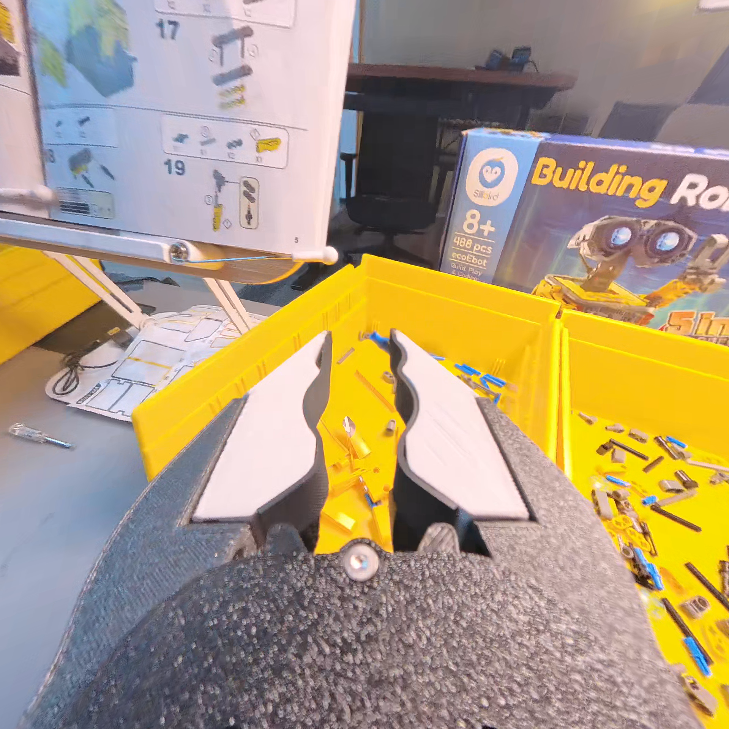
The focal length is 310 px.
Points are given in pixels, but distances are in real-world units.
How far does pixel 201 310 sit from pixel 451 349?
0.32 metres

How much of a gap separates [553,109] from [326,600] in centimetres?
299.1

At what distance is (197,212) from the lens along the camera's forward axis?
17.7 centimetres

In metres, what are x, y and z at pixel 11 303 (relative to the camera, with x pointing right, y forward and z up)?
(-0.380, 0.329, 0.066)

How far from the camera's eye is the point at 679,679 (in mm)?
167

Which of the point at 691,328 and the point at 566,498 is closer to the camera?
the point at 566,498

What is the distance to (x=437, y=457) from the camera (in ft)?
0.25

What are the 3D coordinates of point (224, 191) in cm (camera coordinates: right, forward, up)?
(-7.9, 17.2, 9.7)

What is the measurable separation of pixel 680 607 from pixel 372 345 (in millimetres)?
323

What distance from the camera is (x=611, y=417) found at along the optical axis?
30.8 cm

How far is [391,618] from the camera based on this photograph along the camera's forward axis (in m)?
0.04

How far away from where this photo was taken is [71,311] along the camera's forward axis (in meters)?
0.40

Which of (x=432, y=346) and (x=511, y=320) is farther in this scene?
(x=432, y=346)

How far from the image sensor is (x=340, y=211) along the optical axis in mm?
3045

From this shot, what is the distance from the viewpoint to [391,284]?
35.4 centimetres

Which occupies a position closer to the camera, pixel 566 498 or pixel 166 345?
pixel 566 498

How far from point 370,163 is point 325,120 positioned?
2.06 meters
